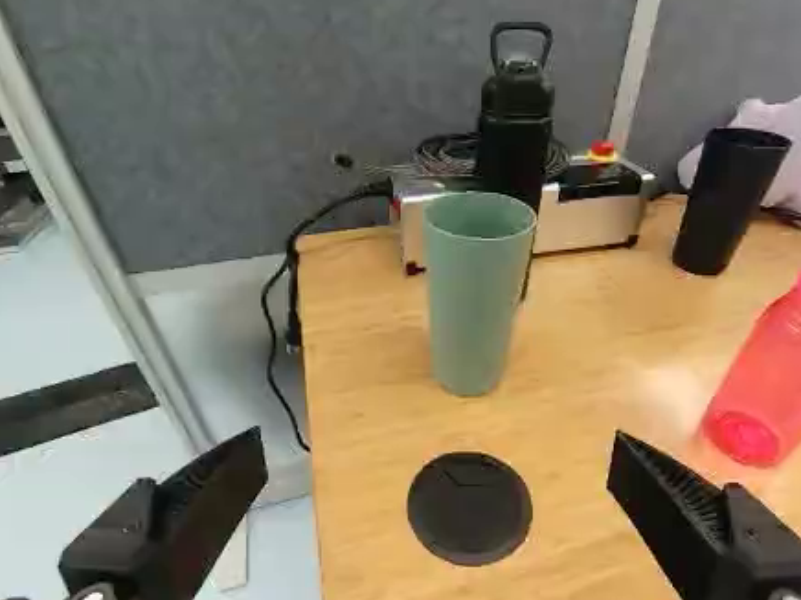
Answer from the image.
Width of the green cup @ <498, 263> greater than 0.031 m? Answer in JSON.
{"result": true}
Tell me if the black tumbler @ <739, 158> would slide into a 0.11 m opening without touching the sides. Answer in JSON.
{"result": true}
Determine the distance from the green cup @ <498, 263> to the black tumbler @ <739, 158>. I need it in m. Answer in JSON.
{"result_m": 0.374}
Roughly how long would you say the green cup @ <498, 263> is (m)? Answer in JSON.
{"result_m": 0.179}
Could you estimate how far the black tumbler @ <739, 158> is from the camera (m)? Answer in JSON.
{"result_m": 0.492}
